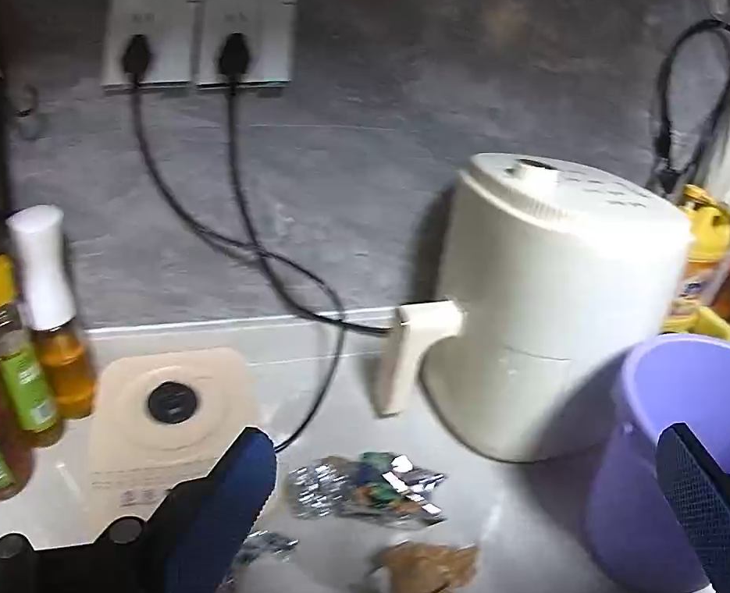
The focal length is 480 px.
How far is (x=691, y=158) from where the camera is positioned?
1.919 feet

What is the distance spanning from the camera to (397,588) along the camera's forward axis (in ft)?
0.932

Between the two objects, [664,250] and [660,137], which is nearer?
[664,250]

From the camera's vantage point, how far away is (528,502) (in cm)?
39.1

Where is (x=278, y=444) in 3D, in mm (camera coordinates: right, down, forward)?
(-86, 138, 436)

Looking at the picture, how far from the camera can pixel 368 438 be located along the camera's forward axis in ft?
1.503

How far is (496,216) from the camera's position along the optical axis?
0.357 m

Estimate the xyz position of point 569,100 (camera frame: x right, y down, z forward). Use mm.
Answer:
(233, -236, 497)

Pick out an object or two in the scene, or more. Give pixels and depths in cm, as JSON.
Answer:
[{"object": "beige scale", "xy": [172, 413], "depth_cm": 41.8}, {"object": "crumpled brown paper", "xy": [429, 585], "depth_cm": 27.5}, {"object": "bin", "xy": [706, 406], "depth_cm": 34.6}, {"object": "silver foil wrapper", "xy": [367, 488], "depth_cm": 35.3}, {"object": "white appliance", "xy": [558, 304], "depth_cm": 34.1}]

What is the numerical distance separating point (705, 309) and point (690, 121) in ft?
1.018

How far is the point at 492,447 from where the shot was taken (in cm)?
42.5

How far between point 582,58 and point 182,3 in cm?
43.6

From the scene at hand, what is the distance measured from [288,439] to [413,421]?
0.430 ft

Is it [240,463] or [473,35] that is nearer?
[240,463]

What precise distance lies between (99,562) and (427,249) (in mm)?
512

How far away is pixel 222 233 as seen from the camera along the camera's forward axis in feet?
1.557

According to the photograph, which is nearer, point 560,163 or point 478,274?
point 478,274

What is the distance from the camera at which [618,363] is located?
37.1 cm
